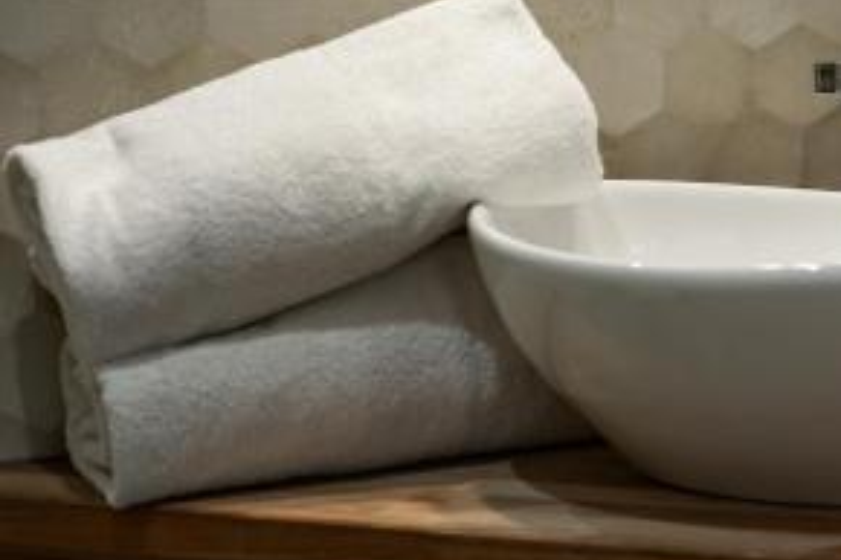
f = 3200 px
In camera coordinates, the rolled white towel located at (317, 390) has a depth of 1.72 meters.
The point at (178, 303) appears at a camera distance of 1.70 meters.
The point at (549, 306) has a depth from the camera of 1.64 meters.
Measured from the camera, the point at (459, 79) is 1.80 meters away.
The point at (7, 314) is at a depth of 1.83 meters.
